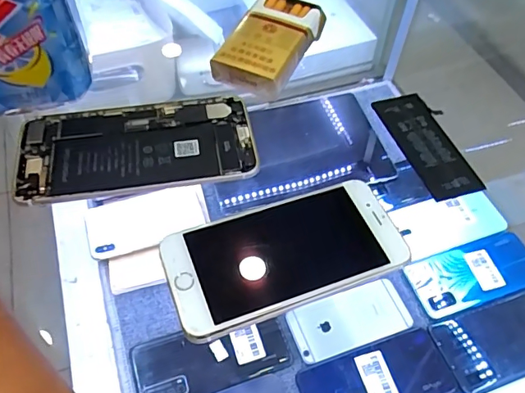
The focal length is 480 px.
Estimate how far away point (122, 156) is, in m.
0.32
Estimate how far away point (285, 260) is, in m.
0.27
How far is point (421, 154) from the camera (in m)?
0.34
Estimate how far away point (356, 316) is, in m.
0.54
